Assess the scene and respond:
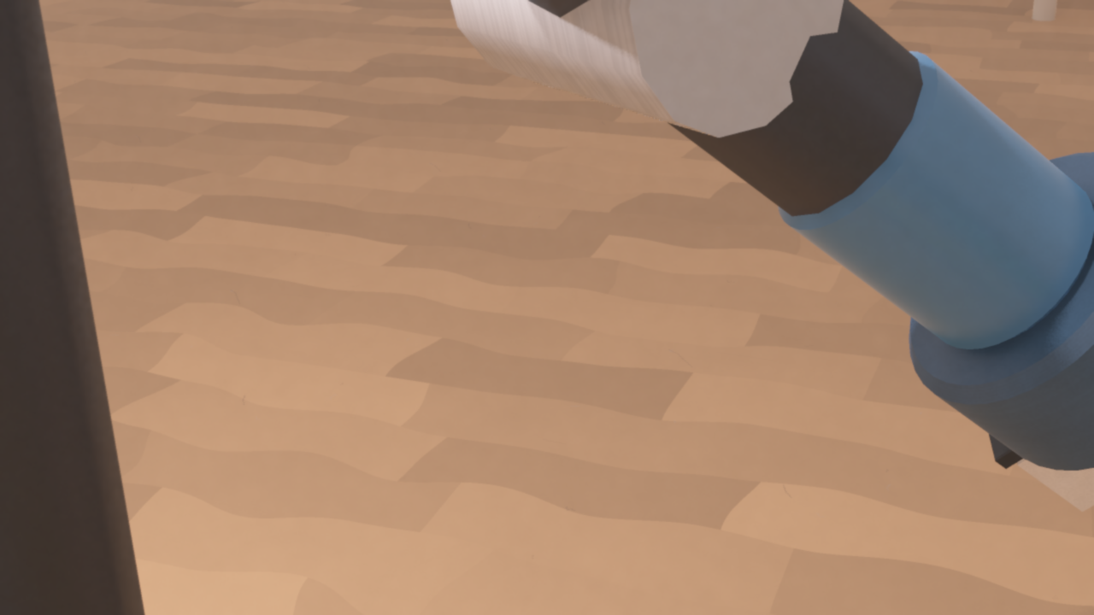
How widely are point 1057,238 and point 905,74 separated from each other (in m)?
0.060

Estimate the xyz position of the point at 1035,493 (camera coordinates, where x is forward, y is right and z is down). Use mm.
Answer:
(684, 244, 93)

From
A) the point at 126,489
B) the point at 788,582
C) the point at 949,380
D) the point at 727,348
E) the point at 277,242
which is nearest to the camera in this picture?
the point at 949,380

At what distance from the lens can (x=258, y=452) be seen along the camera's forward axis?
0.743 meters

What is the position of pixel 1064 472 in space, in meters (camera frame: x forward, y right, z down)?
(0.412, 0.156, 0.050)

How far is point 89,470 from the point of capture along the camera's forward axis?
0.506ft

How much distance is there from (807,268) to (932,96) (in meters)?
0.650

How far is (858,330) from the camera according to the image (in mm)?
874

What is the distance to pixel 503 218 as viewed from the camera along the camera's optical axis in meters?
1.092

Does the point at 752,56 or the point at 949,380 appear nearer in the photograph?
the point at 752,56

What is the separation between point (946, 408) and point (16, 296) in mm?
693

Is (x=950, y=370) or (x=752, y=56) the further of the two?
(x=950, y=370)

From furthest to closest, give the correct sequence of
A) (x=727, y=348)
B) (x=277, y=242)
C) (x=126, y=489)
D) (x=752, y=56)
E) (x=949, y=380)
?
(x=277, y=242) > (x=727, y=348) > (x=126, y=489) > (x=949, y=380) > (x=752, y=56)

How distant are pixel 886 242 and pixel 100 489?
231mm

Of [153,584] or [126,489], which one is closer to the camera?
[153,584]

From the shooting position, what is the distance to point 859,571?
62.4cm

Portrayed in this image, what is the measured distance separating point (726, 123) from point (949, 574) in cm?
37.9

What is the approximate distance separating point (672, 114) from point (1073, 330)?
0.125 m

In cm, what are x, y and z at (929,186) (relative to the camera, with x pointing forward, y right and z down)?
(33.2, 9.3, -2.9)

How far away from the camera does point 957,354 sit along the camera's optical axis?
0.377 m

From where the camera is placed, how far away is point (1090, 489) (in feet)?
1.364

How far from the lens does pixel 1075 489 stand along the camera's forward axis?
1.366 feet

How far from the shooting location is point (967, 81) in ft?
4.830
